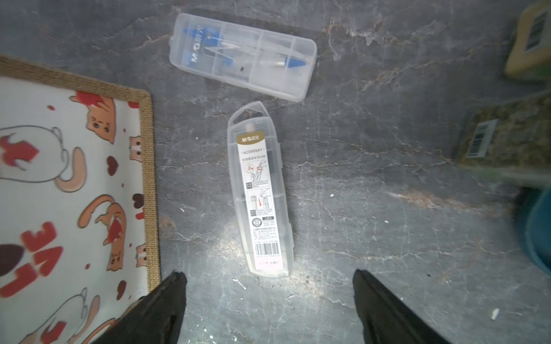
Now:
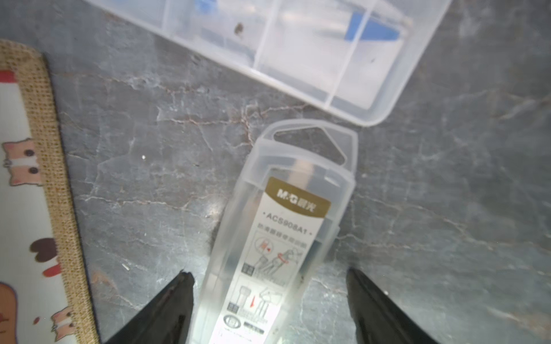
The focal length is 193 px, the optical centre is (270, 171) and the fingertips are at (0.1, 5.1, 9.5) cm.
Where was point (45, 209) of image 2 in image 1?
[141, 176]
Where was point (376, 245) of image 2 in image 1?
[320, 165]
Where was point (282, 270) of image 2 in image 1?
[262, 175]
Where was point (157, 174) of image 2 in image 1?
[203, 146]
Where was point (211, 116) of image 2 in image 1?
[231, 111]
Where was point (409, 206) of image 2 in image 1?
[332, 140]
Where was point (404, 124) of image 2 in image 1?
[320, 100]
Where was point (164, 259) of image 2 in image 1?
[206, 199]
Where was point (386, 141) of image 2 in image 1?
[314, 109]
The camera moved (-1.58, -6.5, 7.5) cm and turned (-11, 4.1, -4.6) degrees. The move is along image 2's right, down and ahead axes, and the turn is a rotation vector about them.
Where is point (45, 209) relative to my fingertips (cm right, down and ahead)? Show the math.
Match in image 1: (141, 176)
Lens distortion: small
Corrected for the turn = (141, 176) rotated by (11, -4.1, 4.6) degrees = (119, 126)
Shift in y = 126 - 209 = -83 px
Pixels from centre = 126 - 171 = -45 px
Depth = (focal length × move down - pixels from centre × move ahead) / shift = (193 × (-6.5) - (-45) × 7.5) / (-83) = (-1254.5 - (-337.5)) / (-83) = -917 / (-83) = 11.0 cm
Right of the camera = (x - centre x) × depth / focal length = (45 - 270) × 11.0 / 193 = -12.8 cm
Down from the camera = (y - centre y) × depth / focal length = (209 - 171) × 11.0 / 193 = 2.2 cm
From the fingertips = (right, down, depth) - fingertips = (-12.8, 2.2, 11.0) - (0.1, 5.1, 9.5) = (-12.9, -2.9, 1.5) cm
Would the fingertips close on that exact spot? no
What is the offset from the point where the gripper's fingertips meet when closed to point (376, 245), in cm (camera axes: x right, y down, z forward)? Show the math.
Match in image 1: (320, 165)
Lens distortion: small
Corrected for the turn = (320, 165) rotated by (11, -4.1, 4.6) degrees = (308, 131)
Shift in y = 131 - 245 = -114 px
Pixels from centre = 131 - 171 = -40 px
Depth = (focal length × move down - pixels from centre × move ahead) / shift = (193 × (-6.5) - (-40) × 7.5) / (-114) = (-1254.5 - (-300)) / (-114) = -954.5 / (-114) = 8.4 cm
Right of the camera ≈ 4.6 cm
Down from the camera ≈ 3.0 cm
From the fingertips = (right, down, depth) - fingertips = (4.6, 3.0, 8.4) - (0.1, 5.1, 9.5) = (4.5, -2.1, -1.1) cm
Would the fingertips close on that exact spot? no
